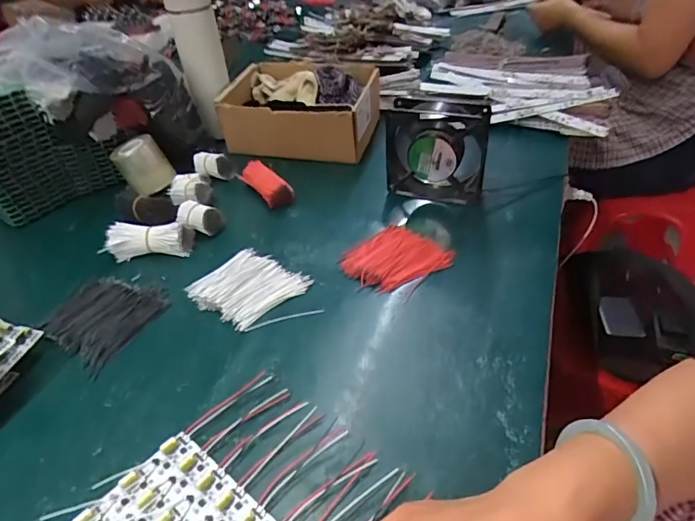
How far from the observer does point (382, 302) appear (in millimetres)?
482

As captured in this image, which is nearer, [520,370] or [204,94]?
[520,370]

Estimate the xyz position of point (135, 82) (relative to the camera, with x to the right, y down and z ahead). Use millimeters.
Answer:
(-283, -238, 629)

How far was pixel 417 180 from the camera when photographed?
0.62 meters

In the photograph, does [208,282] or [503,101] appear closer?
[208,282]

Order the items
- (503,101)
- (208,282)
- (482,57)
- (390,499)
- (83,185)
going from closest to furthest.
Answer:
(390,499) → (208,282) → (83,185) → (503,101) → (482,57)

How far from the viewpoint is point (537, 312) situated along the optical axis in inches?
17.79

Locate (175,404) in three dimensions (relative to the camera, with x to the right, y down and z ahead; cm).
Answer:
(-14.8, 12.4, 40.6)

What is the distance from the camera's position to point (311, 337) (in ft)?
1.50

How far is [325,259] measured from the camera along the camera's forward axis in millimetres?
549

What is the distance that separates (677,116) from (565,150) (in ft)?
1.30

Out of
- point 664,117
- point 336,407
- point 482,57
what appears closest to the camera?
point 336,407

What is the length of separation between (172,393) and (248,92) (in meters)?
0.54

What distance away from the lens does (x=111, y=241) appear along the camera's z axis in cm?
55.2

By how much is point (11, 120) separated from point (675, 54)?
3.518 ft

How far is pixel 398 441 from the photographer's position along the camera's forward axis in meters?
0.36

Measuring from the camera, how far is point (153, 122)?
0.69 m

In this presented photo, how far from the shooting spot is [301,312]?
0.48m

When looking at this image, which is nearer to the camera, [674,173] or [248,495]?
[248,495]

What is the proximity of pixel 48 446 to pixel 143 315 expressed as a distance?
0.14 m

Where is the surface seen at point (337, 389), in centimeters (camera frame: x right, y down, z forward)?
(-0.8, 11.0, 40.3)

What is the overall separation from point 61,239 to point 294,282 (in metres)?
0.34

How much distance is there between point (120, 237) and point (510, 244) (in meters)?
0.45
